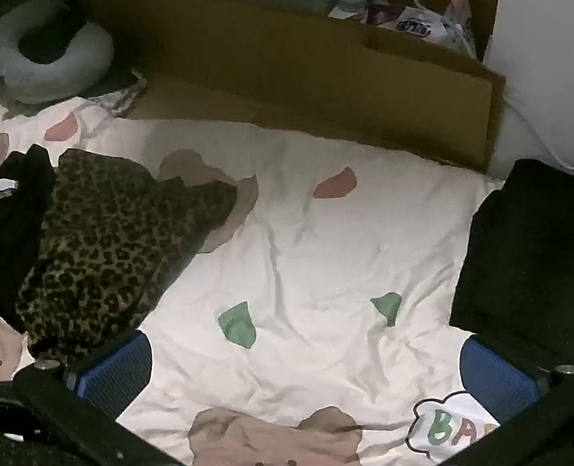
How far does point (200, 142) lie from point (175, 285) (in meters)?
0.29

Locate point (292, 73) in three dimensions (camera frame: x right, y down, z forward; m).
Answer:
(0.008, -0.290, 0.879)

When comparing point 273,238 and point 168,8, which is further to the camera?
point 168,8

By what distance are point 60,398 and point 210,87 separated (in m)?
1.02

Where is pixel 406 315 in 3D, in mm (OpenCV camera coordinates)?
(161, 112, 658)

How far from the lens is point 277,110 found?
958mm

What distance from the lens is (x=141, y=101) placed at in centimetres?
103.6

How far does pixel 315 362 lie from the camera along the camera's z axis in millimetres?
640

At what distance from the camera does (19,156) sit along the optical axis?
814mm

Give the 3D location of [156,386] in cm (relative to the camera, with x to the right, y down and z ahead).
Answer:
(-17.8, 20.8, 64.0)

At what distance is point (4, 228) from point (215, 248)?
14.23 inches

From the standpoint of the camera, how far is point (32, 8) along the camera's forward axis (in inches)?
36.79

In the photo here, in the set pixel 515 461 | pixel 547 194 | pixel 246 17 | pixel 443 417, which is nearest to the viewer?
pixel 515 461

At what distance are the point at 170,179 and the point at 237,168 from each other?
0.12 meters

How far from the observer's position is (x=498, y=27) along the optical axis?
596mm

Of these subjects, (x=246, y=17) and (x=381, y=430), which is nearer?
(x=381, y=430)

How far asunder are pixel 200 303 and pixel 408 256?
30.9 centimetres

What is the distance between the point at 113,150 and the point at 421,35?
0.59m

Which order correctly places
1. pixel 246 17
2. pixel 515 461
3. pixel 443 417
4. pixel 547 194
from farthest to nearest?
pixel 246 17 → pixel 547 194 → pixel 443 417 → pixel 515 461

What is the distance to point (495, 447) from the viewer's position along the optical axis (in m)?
0.06

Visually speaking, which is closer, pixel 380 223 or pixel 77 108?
pixel 380 223

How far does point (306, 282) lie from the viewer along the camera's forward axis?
2.318 ft

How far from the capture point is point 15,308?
0.68 m
